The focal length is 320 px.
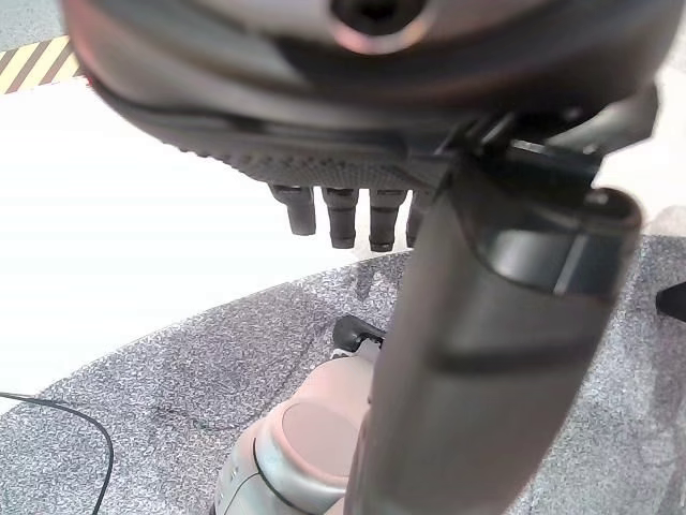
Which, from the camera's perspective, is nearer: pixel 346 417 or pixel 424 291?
pixel 424 291

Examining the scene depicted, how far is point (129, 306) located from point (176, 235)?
13.2 cm

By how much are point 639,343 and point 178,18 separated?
70.5cm

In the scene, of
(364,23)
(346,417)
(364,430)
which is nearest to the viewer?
(364,23)

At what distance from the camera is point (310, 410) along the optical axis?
21.2 cm

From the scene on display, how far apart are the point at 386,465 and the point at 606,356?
1.989 ft

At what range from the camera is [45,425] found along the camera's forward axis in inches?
19.91

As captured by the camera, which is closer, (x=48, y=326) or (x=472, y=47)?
(x=472, y=47)

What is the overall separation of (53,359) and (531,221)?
69.9 cm

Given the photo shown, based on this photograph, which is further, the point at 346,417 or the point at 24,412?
the point at 24,412

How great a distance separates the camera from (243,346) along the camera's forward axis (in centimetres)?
52.1

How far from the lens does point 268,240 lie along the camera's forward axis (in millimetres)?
531

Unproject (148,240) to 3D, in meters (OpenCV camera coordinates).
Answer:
(-0.336, -0.046, 0.526)

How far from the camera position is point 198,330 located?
521mm

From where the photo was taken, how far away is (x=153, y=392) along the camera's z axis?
514 millimetres

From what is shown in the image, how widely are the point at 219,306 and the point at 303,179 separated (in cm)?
49.1

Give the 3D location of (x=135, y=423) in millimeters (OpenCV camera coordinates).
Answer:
(-346, 238, 510)

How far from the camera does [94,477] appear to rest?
1.656 feet

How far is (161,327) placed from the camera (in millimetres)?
519

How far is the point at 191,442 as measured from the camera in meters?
0.51

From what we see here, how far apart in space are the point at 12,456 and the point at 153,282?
0.35m

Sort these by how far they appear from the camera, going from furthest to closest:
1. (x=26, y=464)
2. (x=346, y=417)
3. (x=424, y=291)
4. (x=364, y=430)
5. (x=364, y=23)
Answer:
(x=26, y=464) → (x=346, y=417) → (x=364, y=430) → (x=424, y=291) → (x=364, y=23)

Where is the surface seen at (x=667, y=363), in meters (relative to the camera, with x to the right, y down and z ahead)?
(0.505, 0.154, 0.538)
